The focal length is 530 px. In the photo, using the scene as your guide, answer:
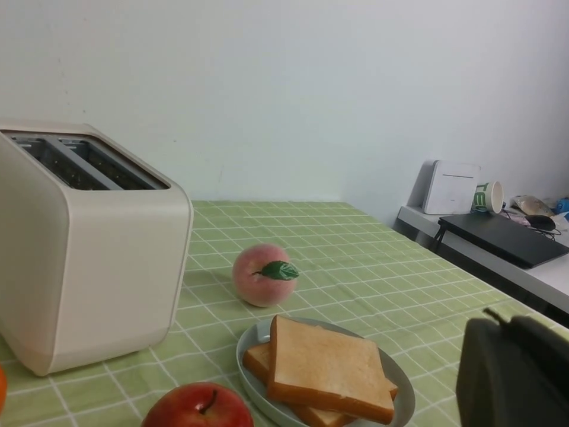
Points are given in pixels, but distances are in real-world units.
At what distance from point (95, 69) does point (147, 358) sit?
436 mm

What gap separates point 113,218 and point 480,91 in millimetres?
1163

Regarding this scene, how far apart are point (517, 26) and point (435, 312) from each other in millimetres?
865

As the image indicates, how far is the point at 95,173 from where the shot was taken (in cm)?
47.5

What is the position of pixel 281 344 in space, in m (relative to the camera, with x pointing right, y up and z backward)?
(-0.003, -0.128, -0.519)

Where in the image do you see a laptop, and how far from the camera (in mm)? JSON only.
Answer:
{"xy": [503, 237], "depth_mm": 1298}

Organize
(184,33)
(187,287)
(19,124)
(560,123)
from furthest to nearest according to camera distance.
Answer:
(560,123) → (184,33) → (187,287) → (19,124)

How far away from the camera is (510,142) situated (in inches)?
60.92

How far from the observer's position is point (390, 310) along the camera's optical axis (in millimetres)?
751

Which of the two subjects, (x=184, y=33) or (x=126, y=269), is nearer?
(x=126, y=269)

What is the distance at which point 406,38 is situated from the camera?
3.584 ft

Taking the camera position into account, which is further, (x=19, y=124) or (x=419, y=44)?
(x=419, y=44)

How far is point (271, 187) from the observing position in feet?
3.457

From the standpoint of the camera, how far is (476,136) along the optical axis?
1.424 meters

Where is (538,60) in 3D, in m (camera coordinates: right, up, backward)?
(0.678, 0.410, -1.430)

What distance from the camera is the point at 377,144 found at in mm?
1195

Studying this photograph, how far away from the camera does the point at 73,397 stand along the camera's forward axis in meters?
0.422

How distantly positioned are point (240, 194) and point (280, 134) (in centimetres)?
13.3
